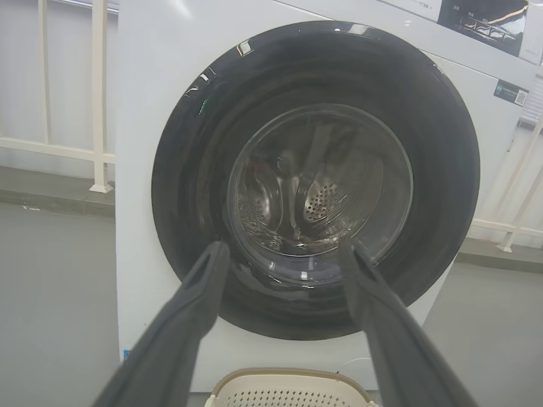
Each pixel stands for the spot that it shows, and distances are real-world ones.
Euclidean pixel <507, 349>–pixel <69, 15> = 185.7 centimetres
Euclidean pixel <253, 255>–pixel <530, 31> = 52.5 centimetres
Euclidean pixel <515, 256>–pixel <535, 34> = 143.0 centimetres
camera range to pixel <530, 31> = 35.0 centimetres
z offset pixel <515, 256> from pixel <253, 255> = 90.2 centimetres
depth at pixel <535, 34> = 35.3 centimetres
